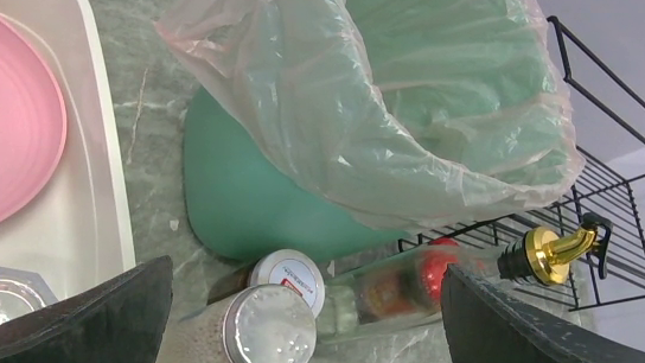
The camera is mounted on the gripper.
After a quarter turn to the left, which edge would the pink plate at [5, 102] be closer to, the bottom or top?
Bottom.

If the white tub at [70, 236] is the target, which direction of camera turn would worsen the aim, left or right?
Right.

